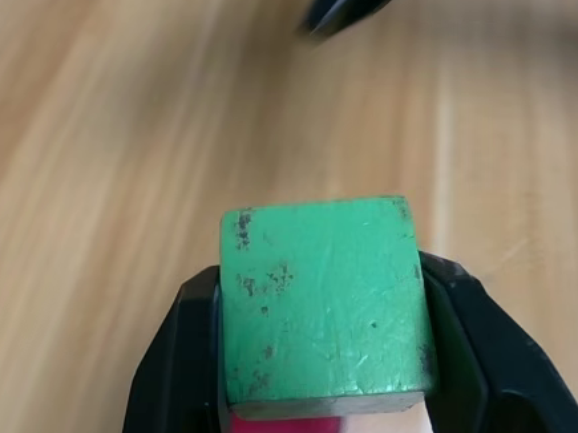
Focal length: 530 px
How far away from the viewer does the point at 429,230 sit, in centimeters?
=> 26.0 centimeters
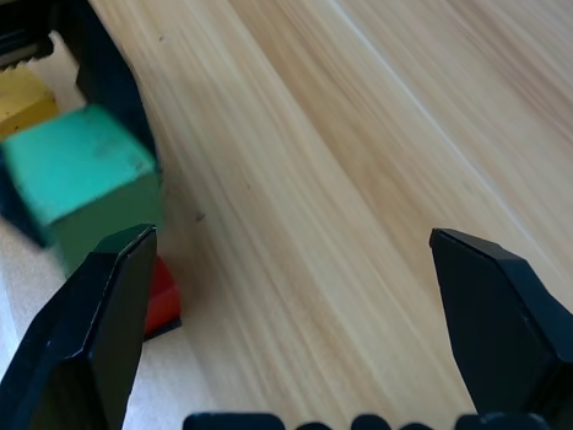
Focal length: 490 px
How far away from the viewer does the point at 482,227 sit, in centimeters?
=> 31.8 centimeters
